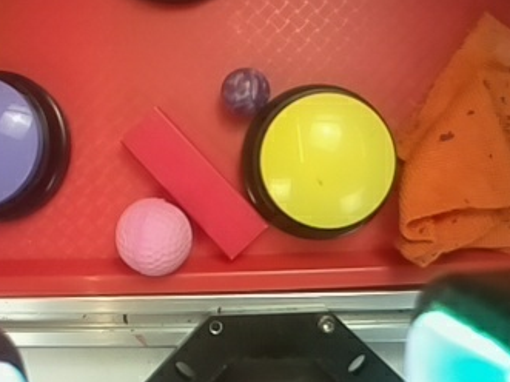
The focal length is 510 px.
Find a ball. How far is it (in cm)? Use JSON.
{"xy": [244, 90], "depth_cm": 27.8}
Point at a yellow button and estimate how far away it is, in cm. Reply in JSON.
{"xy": [325, 157], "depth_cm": 25.9}
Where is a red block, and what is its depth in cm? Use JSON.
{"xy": [193, 180], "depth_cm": 28.1}
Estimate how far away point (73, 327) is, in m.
0.286
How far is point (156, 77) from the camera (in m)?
0.298
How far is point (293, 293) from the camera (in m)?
0.279
